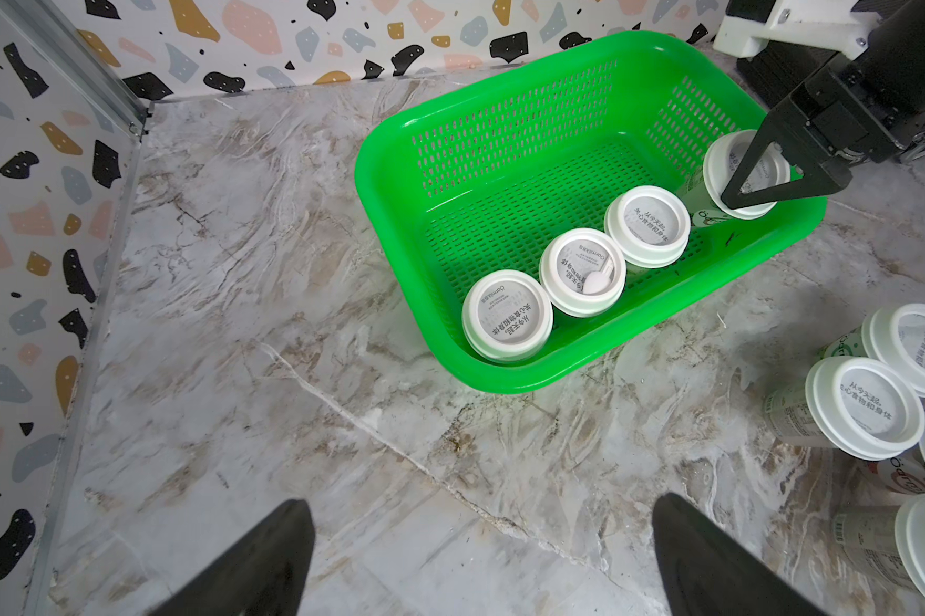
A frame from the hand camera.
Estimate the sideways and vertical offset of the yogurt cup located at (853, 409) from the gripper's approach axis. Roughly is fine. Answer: Right 28 centimeters, down 9 centimeters.
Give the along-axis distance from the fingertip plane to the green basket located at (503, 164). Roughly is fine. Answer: Roughly 37 centimeters.
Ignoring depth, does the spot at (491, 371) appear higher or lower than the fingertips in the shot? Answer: Higher.
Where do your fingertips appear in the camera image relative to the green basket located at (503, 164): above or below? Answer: Below.
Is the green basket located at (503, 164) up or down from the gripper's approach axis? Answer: Up.
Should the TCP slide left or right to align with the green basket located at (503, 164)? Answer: Right.
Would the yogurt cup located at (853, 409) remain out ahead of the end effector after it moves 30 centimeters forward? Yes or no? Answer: No.
